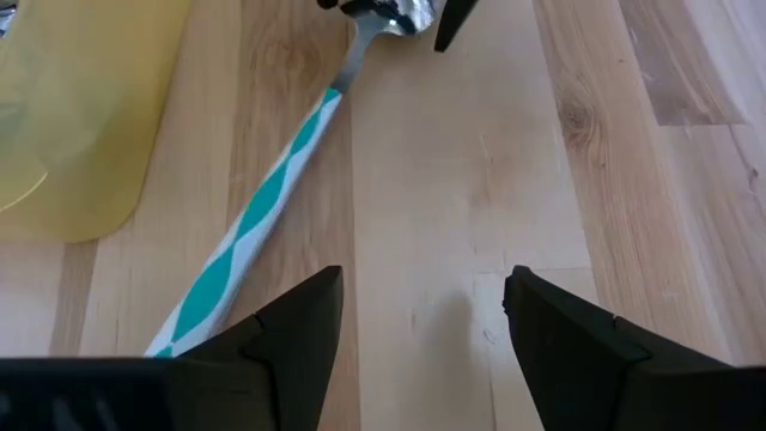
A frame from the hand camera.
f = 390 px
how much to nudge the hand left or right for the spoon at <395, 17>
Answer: 0.7 centimetres to the left
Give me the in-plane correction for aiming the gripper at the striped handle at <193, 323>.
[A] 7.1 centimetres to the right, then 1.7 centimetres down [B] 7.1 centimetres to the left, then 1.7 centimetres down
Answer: [B]
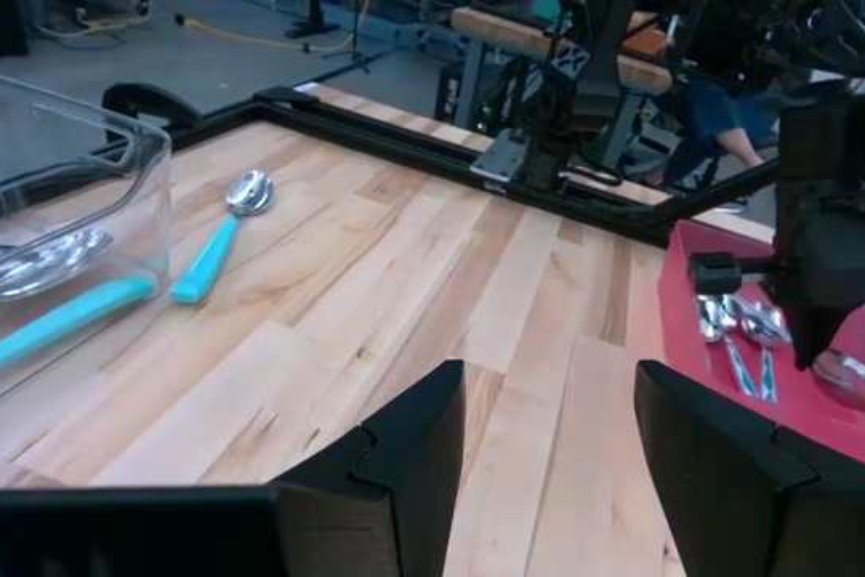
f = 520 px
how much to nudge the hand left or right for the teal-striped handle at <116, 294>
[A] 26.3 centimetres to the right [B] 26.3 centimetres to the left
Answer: [B]
